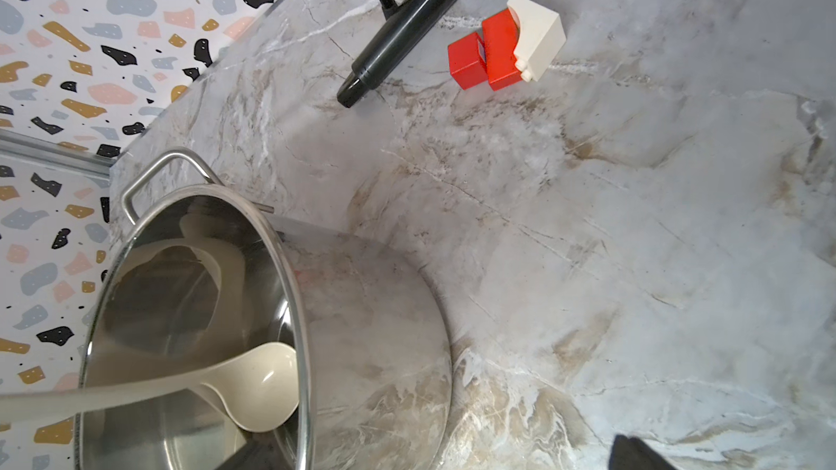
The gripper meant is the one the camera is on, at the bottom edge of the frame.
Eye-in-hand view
what in-plane offset gets the end effector aligned with the microphone at pixel (412, 21) in the wrist cam view
Answer in mm. Answer in a sentence. -> In the plane at right angles to the fingers, the tool must move to align with the microphone at pixel (412, 21) by 36 mm to the left and 122 mm up.
For alignment with the pot at pixel (375, 333), what lateral step should the arm take? Answer in mm. Answer in a sentence. -> Taken left-right from the claw, the pot at pixel (375, 333) is located 45 mm to the left.
How far ahead of your fingertips is the microphone at pixel (412, 21), counting only the way the gripper faces? Answer in mm. Answer in a sentence. -> In the pointing direction, the distance still to close between the jaws and the microphone at pixel (412, 21) is 342 mm.
